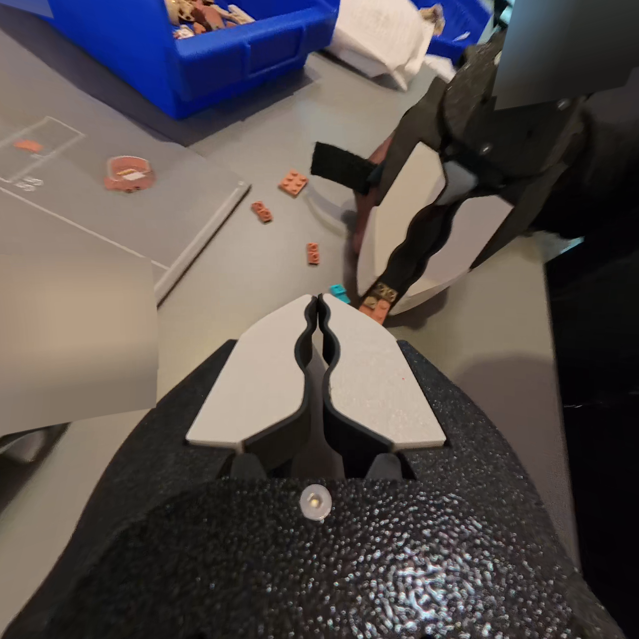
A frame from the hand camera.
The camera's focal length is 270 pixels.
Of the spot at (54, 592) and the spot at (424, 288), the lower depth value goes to the spot at (54, 592).
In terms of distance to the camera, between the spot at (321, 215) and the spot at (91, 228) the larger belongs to the spot at (321, 215).
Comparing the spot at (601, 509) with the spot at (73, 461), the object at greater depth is the spot at (601, 509).
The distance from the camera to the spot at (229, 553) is 4.3 centimeters.
